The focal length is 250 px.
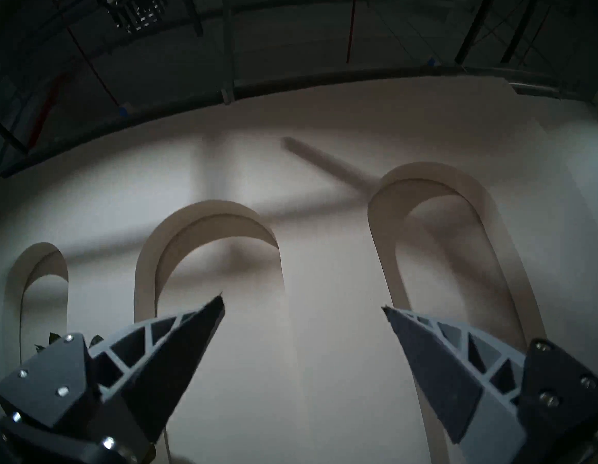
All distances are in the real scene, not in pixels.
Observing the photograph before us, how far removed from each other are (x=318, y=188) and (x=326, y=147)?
29.7 cm

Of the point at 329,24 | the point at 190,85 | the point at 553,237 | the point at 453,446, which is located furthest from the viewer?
the point at 190,85

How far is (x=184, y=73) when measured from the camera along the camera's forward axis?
9.799 feet

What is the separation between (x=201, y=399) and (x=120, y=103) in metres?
3.845

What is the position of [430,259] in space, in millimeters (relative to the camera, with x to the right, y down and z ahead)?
(778, 159, 1417)

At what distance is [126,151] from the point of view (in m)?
1.652

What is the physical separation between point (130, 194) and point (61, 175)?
2.614 ft

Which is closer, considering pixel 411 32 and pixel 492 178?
pixel 492 178

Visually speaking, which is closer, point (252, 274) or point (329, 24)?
point (252, 274)

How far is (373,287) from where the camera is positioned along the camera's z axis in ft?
3.902

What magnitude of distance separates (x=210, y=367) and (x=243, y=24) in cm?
352.9

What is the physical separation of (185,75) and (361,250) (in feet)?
10.746

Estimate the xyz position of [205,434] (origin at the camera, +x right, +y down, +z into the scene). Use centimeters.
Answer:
(-49.0, 104.0, 112.9)

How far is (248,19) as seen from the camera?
267.3 cm

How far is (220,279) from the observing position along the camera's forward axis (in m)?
1.448

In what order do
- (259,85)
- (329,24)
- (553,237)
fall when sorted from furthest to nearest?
1. (329,24)
2. (259,85)
3. (553,237)

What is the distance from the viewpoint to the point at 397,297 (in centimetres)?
134.6

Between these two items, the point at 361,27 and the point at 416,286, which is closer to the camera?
the point at 416,286

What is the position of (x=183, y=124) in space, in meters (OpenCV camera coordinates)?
(-0.810, -0.757, 1.701)

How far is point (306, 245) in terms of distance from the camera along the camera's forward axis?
1.294m

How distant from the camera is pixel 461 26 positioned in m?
2.893

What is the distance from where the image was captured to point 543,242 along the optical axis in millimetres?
1204

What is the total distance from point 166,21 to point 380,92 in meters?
2.585
